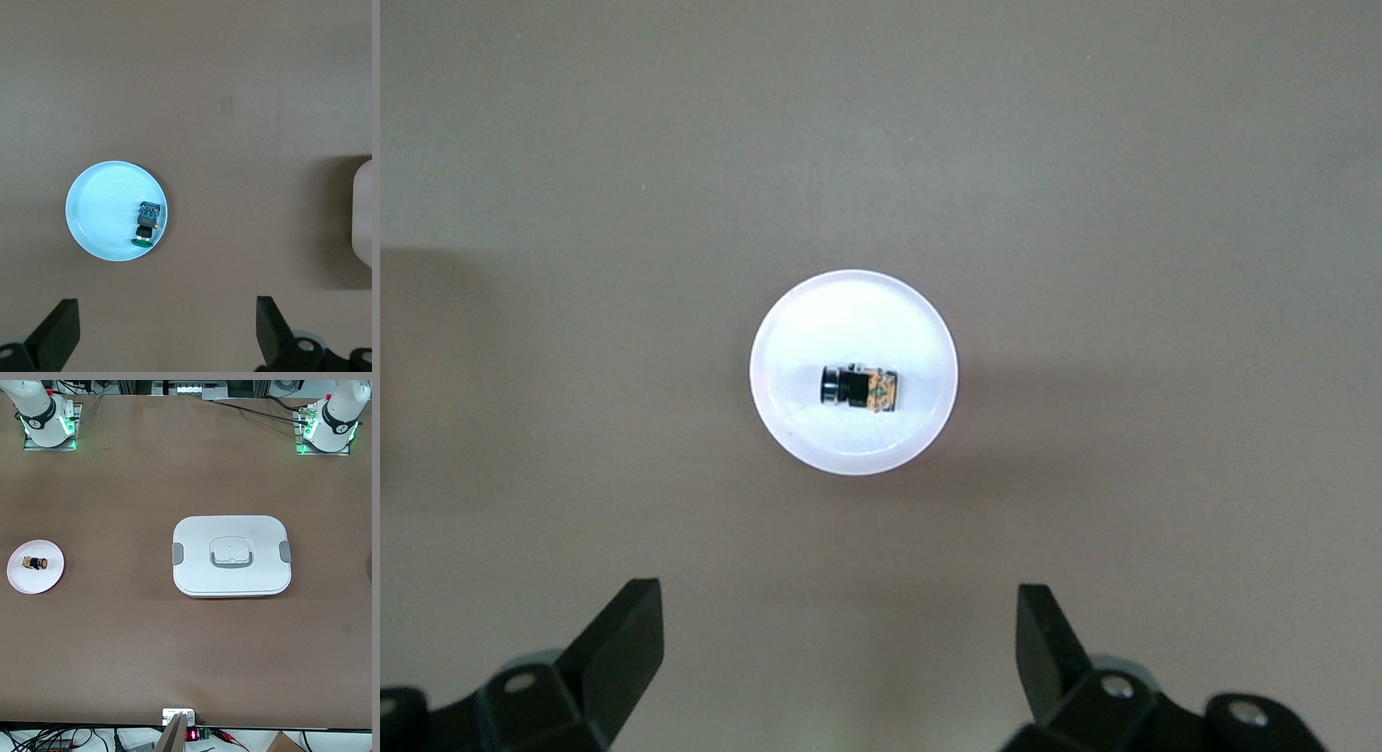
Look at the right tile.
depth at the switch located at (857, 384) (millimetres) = 526
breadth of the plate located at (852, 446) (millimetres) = 187
